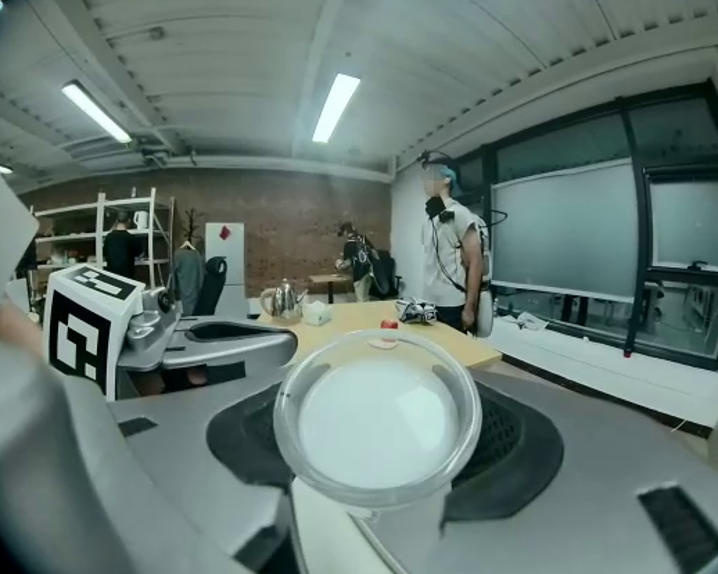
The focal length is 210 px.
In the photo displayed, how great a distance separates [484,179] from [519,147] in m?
0.589

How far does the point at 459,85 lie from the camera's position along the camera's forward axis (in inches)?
54.96

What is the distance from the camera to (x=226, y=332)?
0.589 ft

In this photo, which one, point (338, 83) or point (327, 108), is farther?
point (327, 108)

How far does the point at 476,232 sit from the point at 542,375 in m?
1.633

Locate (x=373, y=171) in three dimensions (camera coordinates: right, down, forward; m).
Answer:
(0.229, -2.068, 3.405)

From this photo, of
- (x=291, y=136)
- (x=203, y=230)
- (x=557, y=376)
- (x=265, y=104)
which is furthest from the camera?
(x=203, y=230)

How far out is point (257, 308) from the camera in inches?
133.10

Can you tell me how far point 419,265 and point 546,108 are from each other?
2.650m

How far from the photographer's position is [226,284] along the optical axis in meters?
2.675

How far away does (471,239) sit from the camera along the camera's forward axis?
37.61 inches

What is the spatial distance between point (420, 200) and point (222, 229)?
294.6cm

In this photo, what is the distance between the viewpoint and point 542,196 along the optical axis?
156.3cm

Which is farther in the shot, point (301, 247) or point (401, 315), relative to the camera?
point (301, 247)

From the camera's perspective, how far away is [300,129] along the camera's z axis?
85.69 inches

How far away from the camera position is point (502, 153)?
1931 millimetres

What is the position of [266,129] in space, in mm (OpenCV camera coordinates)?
(-1345, -2132, 2357)
